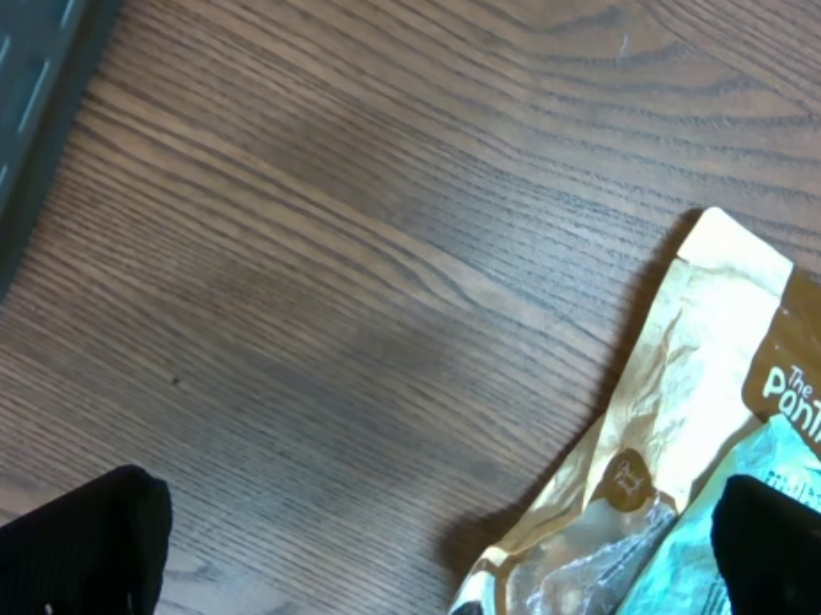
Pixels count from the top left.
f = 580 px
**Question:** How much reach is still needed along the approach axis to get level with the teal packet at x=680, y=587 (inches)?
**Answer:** 3.0

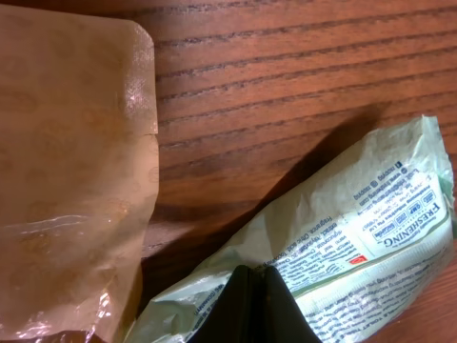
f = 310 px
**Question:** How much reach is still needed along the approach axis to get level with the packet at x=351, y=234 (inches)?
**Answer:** 0.2

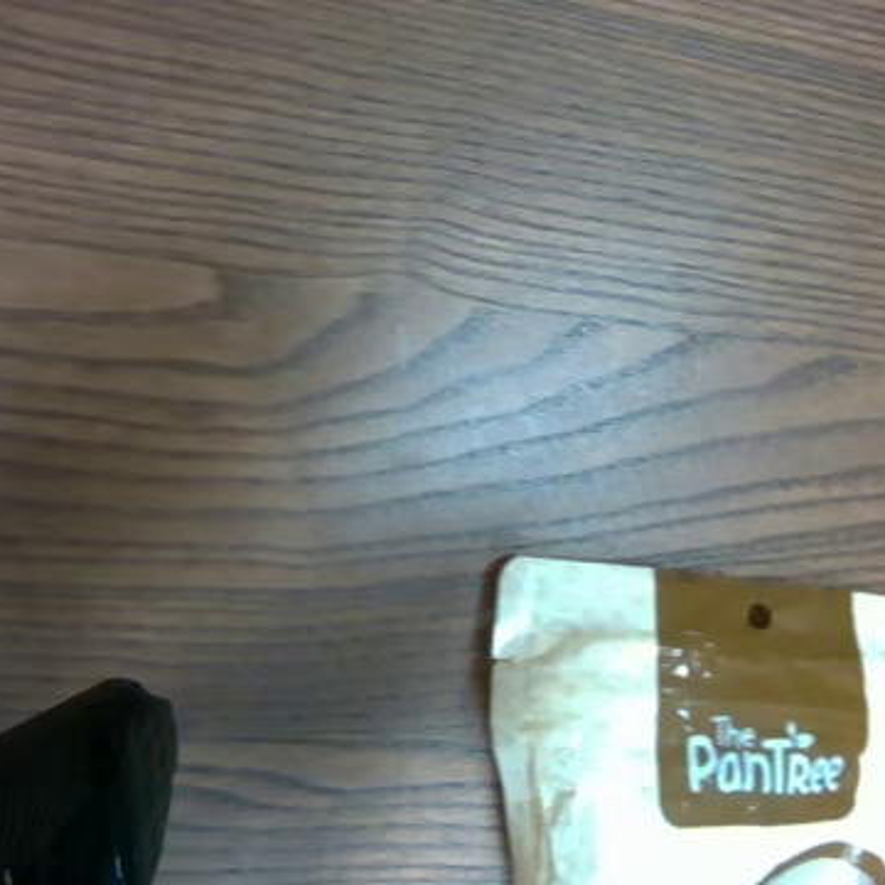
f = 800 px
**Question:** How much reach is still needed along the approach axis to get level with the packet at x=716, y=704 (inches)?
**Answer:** 3.6

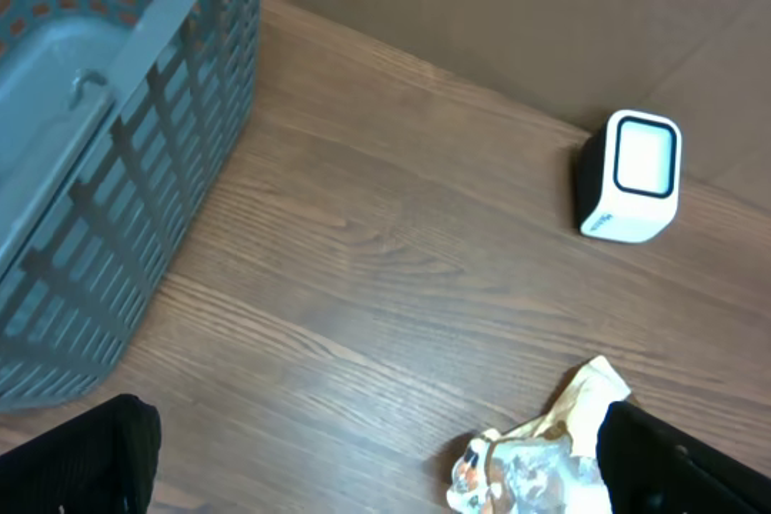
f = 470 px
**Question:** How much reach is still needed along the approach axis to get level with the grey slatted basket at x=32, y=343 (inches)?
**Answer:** 4.5

